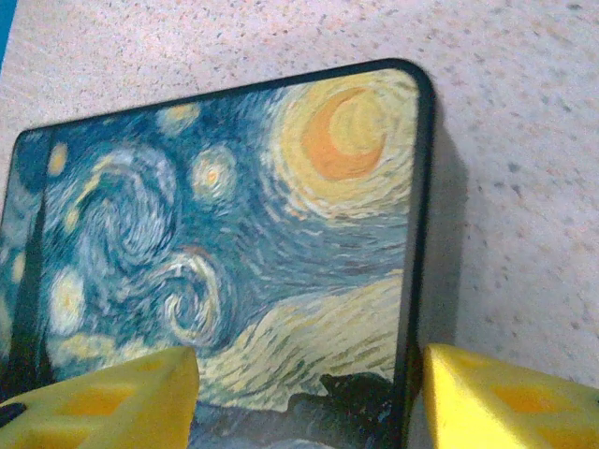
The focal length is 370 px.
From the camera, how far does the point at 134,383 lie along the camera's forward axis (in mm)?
71

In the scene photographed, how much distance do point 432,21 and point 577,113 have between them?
3.20 inches

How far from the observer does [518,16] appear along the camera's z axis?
0.526 ft

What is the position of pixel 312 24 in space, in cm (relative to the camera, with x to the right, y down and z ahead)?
(0.7, -12.2, 21.9)

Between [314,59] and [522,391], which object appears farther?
[314,59]

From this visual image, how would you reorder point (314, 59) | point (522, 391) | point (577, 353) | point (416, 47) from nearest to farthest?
point (522, 391) < point (577, 353) < point (416, 47) < point (314, 59)

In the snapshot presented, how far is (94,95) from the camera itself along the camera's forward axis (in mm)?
342

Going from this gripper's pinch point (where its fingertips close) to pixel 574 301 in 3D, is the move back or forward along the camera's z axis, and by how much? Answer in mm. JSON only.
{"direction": "forward", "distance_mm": 46}

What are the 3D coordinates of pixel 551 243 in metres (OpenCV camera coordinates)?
(0.100, 0.006, 0.145)

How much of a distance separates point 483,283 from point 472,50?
10.8cm

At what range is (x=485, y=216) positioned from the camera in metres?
0.16

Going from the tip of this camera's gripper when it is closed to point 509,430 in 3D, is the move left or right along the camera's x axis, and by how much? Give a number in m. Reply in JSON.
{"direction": "right", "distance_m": 0.030}

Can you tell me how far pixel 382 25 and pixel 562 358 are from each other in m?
0.18

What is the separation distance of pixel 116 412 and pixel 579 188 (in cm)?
16.9

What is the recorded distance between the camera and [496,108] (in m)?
0.16

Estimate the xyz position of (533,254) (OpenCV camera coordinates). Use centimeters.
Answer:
(9.4, 1.1, 14.8)

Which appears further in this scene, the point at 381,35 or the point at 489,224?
the point at 381,35

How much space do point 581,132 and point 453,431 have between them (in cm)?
13.4

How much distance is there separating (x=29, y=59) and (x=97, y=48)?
0.15 m

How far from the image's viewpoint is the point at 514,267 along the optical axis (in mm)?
150

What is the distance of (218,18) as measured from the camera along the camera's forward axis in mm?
263

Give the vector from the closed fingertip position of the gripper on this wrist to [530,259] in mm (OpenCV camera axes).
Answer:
(92, -22, 55)

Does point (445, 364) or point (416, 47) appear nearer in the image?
point (445, 364)

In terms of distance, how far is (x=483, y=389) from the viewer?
0.07 meters

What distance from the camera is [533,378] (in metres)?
0.07

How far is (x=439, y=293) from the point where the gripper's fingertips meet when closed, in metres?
0.09

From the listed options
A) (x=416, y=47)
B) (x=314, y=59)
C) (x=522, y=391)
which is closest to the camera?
(x=522, y=391)
